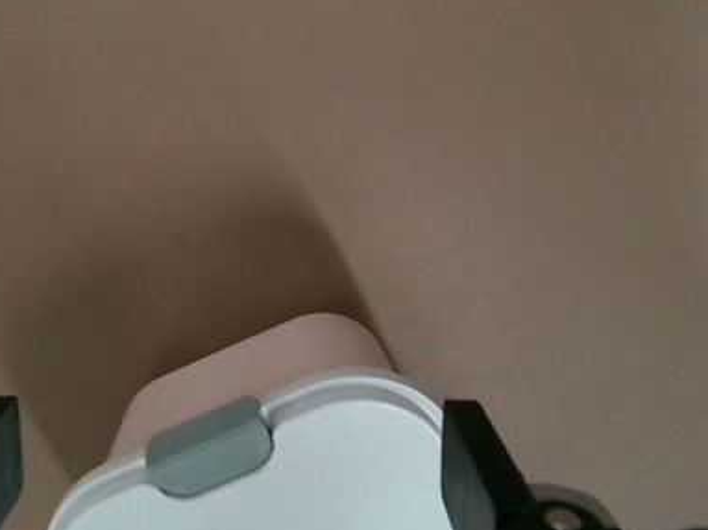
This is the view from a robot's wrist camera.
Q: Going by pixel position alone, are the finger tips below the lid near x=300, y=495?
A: No.
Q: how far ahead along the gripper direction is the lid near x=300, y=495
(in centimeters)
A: 20.0 centimeters.
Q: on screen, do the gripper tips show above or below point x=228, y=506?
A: Above.
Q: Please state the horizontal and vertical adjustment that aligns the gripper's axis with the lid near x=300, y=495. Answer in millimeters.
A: Right 23 millimeters and down 129 millimeters.
